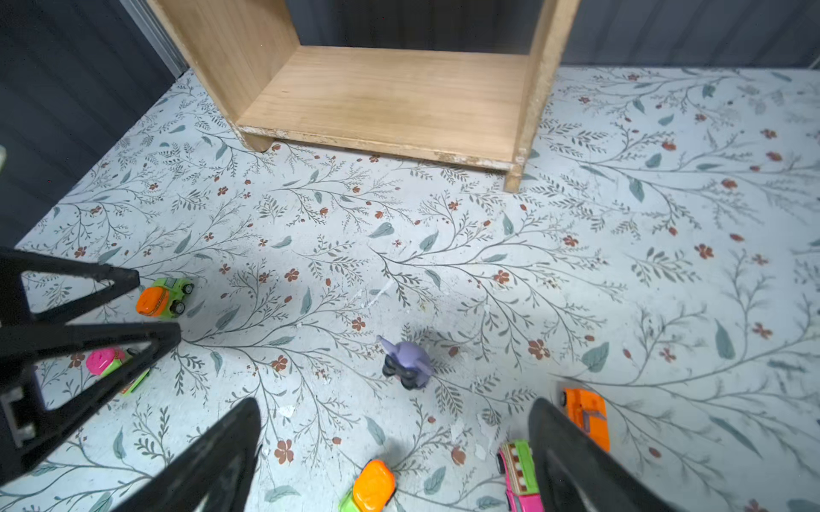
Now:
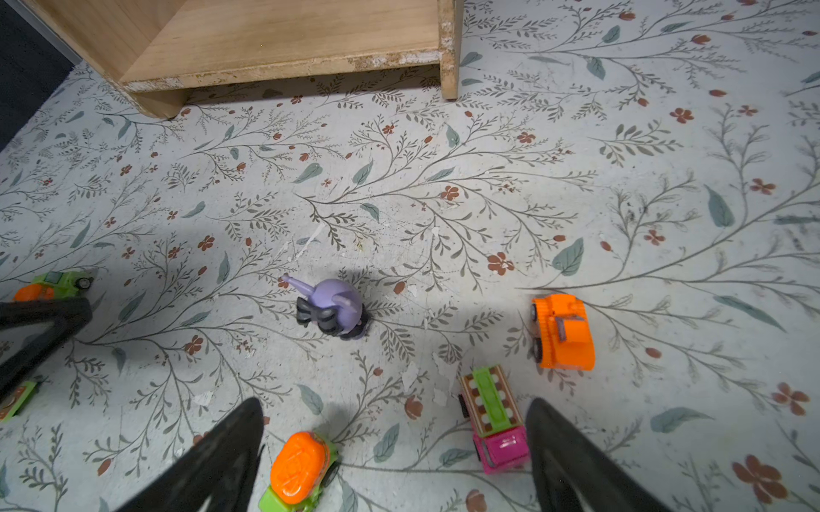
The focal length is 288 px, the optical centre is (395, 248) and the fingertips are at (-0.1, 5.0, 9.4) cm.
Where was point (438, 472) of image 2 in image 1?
[474, 511]
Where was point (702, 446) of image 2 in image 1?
out of view
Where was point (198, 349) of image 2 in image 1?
[283, 367]
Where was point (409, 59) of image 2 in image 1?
[485, 163]
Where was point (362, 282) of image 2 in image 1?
[423, 339]
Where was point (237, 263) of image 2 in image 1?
[318, 299]
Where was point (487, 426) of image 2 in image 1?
[522, 487]
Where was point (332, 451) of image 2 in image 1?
[395, 478]
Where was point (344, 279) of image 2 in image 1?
[407, 333]
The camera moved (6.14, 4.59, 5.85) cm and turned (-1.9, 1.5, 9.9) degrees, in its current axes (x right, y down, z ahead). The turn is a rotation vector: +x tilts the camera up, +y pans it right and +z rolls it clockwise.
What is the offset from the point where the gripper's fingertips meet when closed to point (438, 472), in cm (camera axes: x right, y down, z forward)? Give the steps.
In image 1: (474, 511)
Lens distortion: small
Corrected for the turn = (474, 511) rotated by (1.9, -1.5, -9.9) degrees = (505, 476)
Disparity in x = 505 - 438 = 67 px
Pixels from centre = 505 - 395 = 110 px
Depth = (focal length * move right - pixels from centre * move ahead) / disparity = (288 * 6.14 - 110 * 5.85) / 67 = (1768.32 - 643.5) / 67 = 1124.82 / 67 = 16.8 cm
Right of the camera ~ 2.6 cm
Down from the camera ~ 12.2 cm
Offset = (right, down, depth) - fingertips = (2.6, 12.2, 16.8) - (-0.1, 5.0, 9.4) = (2.7, 7.2, 7.4) cm
Between the fingers? no
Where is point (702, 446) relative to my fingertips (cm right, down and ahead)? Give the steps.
In image 1: out of view, so can't triangulate
Depth ~ 15.5 cm
Right of the camera ~ 16.6 cm
Down from the camera ~ 10.0 cm
Offset = (right, down, depth) - fingertips = (16.6, 10.0, 15.5) - (-0.1, 5.0, 9.4) = (16.7, 5.0, 6.1) cm
Between the fingers? no
